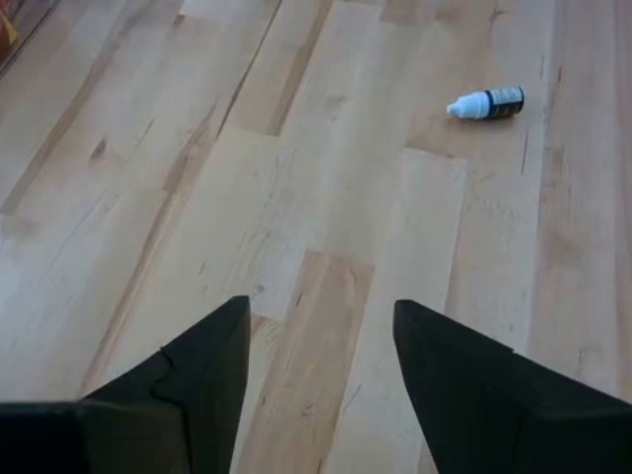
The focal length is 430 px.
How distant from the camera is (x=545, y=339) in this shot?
9.48 inches

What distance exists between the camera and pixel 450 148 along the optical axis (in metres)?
0.299

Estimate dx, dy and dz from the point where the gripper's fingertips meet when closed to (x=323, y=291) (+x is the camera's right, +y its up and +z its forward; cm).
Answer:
(0.2, -1.2, 14.5)

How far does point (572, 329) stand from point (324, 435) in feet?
0.483

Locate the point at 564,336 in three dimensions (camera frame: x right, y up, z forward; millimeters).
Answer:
(135, -54, 242)

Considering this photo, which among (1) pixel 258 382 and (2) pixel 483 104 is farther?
(2) pixel 483 104

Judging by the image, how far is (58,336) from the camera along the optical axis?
0.802 ft

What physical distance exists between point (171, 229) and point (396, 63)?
0.698 ft

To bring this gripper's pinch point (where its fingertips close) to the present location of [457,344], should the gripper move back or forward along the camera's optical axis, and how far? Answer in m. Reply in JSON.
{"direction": "back", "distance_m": 0.029}

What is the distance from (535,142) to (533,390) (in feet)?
0.905

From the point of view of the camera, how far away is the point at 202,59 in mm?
345

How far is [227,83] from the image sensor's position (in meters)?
0.332

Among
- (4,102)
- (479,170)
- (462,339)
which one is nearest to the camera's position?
(462,339)

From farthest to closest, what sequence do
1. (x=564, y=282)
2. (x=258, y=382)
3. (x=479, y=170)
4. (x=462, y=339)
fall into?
(x=479, y=170), (x=564, y=282), (x=258, y=382), (x=462, y=339)

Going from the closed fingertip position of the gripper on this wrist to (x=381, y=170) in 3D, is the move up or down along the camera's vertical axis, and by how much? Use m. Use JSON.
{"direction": "up", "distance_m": 0.065}

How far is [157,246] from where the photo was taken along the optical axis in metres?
0.270

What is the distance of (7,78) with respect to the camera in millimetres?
342

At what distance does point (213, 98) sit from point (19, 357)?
0.222 meters

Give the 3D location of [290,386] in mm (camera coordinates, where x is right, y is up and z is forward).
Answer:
(-14, -82, 232)

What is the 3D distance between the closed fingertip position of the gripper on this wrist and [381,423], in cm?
14.0

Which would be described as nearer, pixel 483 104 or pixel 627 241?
pixel 627 241

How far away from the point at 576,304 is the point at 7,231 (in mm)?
362

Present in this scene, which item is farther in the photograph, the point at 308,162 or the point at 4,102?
the point at 4,102

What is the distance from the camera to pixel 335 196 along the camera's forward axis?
0.284m

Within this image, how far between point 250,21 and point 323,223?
0.206m

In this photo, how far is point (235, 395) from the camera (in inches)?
3.43

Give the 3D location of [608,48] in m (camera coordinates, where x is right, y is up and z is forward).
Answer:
(0.219, 0.142, 0.336)
